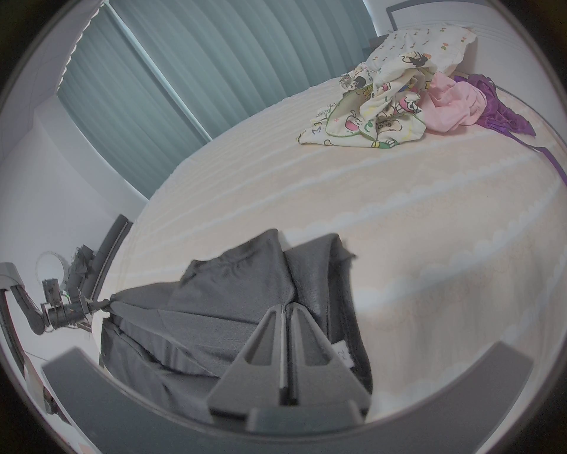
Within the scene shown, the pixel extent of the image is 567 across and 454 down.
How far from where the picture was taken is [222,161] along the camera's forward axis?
1.556ft

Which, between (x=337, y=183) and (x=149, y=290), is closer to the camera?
(x=337, y=183)

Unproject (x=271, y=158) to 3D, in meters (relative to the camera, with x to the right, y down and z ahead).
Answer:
(-0.023, -0.141, 0.301)

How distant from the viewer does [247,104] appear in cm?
110.4

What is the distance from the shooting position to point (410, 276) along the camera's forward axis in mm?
92

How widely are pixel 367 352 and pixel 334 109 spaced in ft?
0.99

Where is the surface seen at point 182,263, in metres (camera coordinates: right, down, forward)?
(-0.172, 0.062, 0.228)

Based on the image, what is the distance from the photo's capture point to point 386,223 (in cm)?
12.4

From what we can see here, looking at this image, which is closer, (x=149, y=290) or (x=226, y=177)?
(x=149, y=290)

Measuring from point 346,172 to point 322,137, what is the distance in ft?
0.33

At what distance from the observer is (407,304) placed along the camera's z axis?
0.08 metres

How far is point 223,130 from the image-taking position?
4.165 ft

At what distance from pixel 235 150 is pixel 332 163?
0.41 m

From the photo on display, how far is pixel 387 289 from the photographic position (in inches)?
3.76

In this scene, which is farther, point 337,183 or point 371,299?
point 337,183

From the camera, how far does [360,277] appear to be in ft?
0.36

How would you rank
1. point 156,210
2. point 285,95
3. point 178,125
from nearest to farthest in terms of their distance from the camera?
point 156,210
point 285,95
point 178,125

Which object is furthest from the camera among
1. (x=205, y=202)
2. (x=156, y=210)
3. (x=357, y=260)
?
(x=156, y=210)

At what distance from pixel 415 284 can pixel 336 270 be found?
0.06 metres

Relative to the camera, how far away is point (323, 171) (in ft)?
0.67

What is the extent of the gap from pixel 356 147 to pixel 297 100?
67.1 cm

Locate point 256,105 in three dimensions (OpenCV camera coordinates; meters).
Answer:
(-0.236, -1.062, 1.112)

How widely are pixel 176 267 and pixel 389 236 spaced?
0.31m
